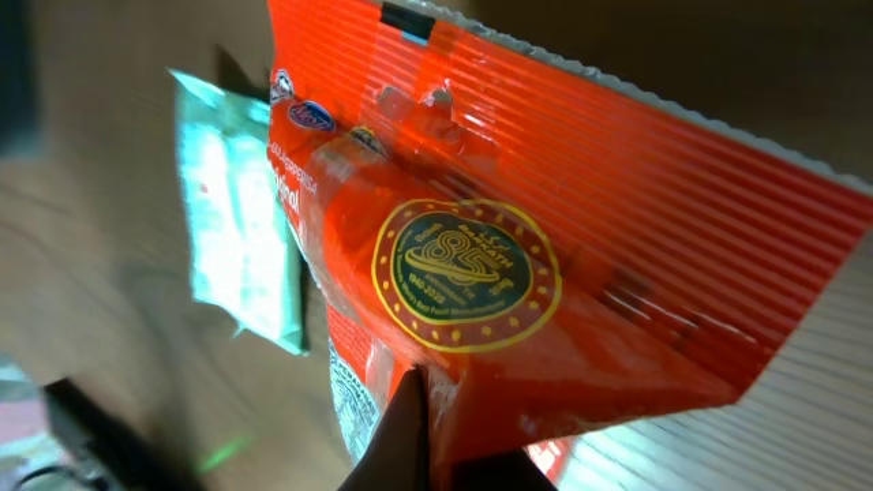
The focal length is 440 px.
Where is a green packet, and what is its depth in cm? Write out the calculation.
Position in the image: (243, 246)
Opposite edges: (224, 90), (252, 331)
Span in the image = sqrt((252 - 224)^2 + (331 - 90)^2) = 243 px
Actual span: about 12.1 cm
Distance = focal length * actual span / span in the image = 440 * 12.1 / 243 = 21.9 cm
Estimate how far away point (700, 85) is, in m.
0.123
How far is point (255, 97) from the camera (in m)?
0.215
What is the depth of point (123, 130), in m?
0.286
